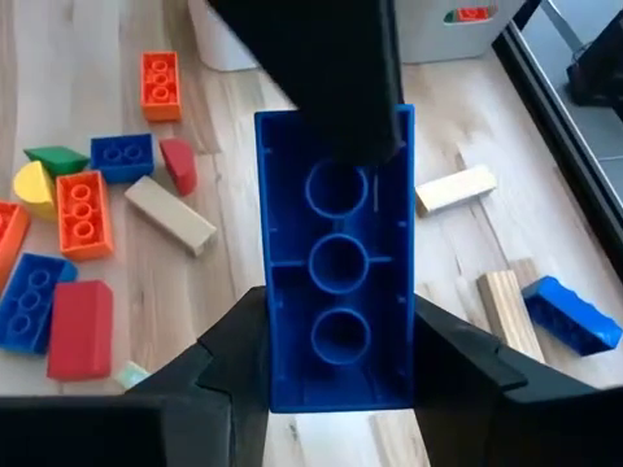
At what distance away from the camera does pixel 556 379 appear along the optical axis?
0.207ft

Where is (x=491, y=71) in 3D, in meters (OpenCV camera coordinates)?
(0.194, -0.175, 0.464)

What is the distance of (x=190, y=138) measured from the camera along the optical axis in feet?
1.22

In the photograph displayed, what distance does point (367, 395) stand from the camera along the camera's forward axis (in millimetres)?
92

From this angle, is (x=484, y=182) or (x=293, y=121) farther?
(x=484, y=182)

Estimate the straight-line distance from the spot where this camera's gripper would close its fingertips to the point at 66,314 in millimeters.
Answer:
227

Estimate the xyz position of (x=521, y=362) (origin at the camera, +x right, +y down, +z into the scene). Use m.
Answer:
(0.034, 0.021, 0.069)

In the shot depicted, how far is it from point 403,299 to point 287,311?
2.5 cm

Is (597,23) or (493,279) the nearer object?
(493,279)

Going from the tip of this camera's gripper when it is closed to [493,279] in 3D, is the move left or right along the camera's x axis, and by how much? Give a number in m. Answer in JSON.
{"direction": "right", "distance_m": 0.136}

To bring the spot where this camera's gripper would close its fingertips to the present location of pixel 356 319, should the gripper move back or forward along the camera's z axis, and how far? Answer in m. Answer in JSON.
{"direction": "back", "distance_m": 0.019}

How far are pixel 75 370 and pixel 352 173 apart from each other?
9.53 inches

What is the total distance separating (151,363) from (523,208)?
0.34 m

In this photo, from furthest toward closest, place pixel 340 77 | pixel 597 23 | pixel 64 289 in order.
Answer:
pixel 597 23, pixel 64 289, pixel 340 77

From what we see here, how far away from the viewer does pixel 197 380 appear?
6.0 centimetres

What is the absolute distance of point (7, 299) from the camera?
270 millimetres

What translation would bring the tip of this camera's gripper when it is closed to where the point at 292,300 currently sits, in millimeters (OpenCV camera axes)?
(-11, -5, -16)

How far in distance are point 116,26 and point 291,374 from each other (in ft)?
1.48

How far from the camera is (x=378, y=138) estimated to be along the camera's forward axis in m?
0.08

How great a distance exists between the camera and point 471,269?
0.35 m

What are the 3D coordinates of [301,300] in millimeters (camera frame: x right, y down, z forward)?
(-2, 15, 93)

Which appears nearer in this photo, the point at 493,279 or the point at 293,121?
the point at 293,121

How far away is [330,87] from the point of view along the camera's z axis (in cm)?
7.6

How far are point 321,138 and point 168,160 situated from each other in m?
0.27

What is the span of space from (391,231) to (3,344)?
0.910 ft

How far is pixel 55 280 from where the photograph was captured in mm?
282

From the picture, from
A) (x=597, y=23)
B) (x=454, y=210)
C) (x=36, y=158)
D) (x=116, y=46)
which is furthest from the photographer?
(x=597, y=23)
